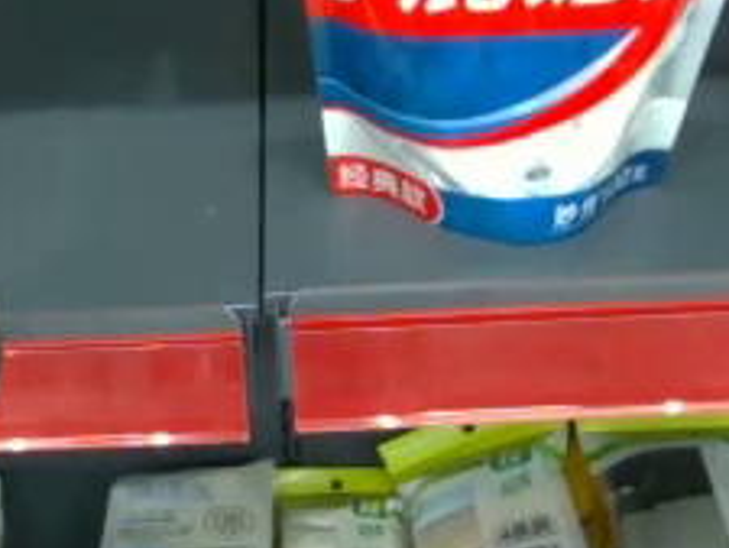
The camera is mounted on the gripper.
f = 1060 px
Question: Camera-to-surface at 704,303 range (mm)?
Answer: 368

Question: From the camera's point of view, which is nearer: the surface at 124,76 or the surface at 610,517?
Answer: surface at 124,76

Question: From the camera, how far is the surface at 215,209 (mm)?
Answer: 409

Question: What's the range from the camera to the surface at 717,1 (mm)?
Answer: 365

